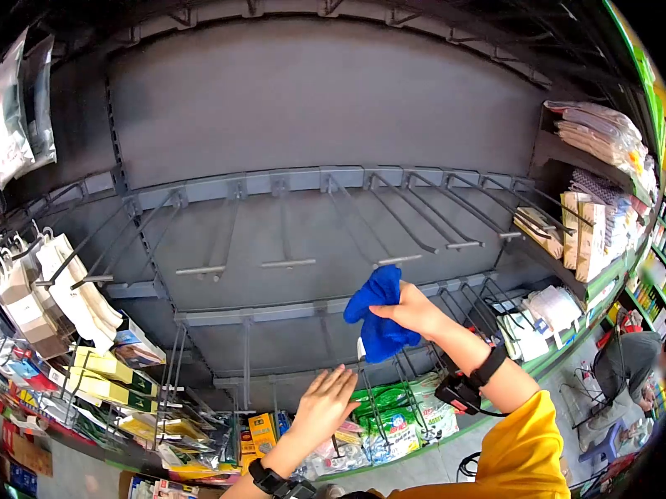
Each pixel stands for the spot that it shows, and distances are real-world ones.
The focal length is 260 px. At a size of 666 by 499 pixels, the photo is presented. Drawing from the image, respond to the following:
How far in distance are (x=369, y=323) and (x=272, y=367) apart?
1.496 feet

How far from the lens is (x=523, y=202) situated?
19.23 inches

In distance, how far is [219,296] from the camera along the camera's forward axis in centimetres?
49.1

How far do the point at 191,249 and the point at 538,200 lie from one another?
77.9 centimetres

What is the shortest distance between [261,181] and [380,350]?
30.5 centimetres

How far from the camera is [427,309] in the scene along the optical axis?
0.313 m

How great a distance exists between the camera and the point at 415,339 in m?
0.358

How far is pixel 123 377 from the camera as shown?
0.324 metres

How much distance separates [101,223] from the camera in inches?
12.07

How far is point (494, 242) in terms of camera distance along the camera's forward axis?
649 millimetres

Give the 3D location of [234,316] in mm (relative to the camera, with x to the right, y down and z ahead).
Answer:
(-212, 147, 515)

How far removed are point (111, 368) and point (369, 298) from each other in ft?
1.564

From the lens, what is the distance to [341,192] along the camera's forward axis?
1.312 feet

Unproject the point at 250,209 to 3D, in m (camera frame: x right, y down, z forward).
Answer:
(-0.130, -0.064, 0.388)

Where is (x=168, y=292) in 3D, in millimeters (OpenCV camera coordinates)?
(-360, 96, 475)

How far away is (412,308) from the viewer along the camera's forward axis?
318 mm
